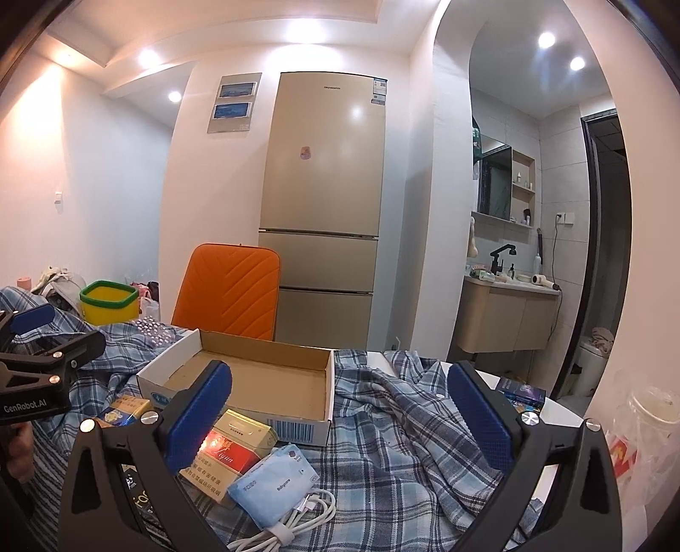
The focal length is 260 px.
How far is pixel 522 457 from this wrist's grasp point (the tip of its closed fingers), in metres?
0.097

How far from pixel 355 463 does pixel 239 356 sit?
0.277 meters

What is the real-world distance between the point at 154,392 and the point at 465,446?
1.153 ft

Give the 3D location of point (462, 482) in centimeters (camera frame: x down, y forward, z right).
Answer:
(18.5, 17.4, 11.6)

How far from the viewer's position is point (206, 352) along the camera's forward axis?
40.4 centimetres

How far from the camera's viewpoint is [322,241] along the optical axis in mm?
1088

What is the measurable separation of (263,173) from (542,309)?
6.468 feet

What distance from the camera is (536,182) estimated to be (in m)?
1.533

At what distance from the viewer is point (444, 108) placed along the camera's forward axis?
1056 millimetres

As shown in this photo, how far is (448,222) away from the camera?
3.846 ft

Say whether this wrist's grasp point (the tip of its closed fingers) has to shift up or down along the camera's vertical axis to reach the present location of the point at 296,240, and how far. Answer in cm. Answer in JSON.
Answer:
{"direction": "up", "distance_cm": 23.2}

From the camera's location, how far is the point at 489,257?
1638 mm

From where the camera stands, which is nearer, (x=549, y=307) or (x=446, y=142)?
(x=446, y=142)

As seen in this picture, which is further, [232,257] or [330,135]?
[330,135]

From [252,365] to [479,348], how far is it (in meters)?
1.324

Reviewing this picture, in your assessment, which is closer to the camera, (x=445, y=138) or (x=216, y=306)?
(x=216, y=306)

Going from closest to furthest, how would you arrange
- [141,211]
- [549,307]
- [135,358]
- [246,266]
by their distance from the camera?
1. [135,358]
2. [246,266]
3. [549,307]
4. [141,211]

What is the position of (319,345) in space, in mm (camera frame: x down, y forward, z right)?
(270, 1175, -94)

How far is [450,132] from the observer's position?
1.083m

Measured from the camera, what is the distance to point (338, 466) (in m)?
0.211

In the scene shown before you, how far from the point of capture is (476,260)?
1.634m

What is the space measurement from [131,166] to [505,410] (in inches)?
139.36

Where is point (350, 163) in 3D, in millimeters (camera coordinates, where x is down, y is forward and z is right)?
(-529, 1032, 47)

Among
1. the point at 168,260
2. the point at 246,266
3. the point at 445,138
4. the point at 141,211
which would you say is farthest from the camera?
the point at 141,211

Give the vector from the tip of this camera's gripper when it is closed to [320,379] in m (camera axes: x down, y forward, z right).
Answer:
(0.109, 0.260, -0.031)

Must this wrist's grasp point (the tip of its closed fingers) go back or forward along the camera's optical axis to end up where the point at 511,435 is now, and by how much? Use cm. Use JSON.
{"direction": "back", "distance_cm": 7.3}

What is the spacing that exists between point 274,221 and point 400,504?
1063mm
